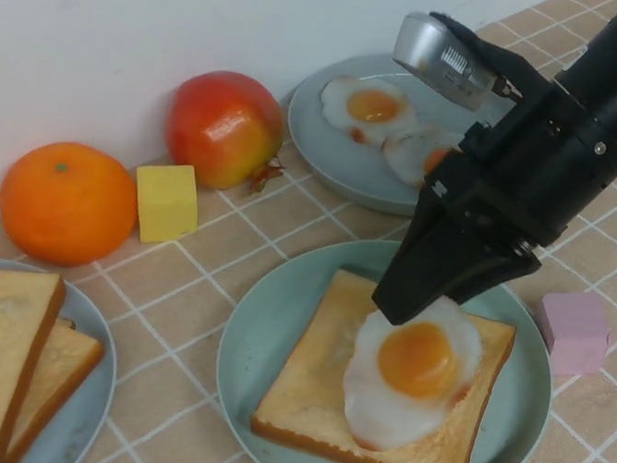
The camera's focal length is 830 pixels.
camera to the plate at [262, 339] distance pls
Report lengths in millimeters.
497
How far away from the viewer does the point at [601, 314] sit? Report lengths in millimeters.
474
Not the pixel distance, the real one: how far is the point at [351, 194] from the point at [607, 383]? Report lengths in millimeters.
212
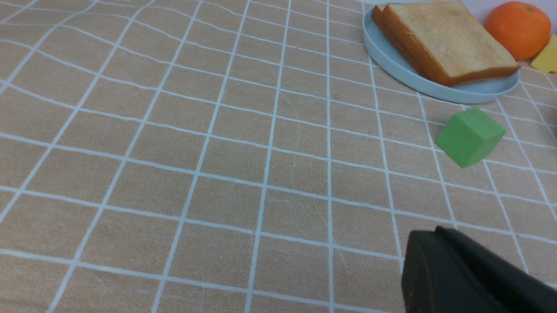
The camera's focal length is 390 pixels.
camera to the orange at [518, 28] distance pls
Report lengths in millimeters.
481
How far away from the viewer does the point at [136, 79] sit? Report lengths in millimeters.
333
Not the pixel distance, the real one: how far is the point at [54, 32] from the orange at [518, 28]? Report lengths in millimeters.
509
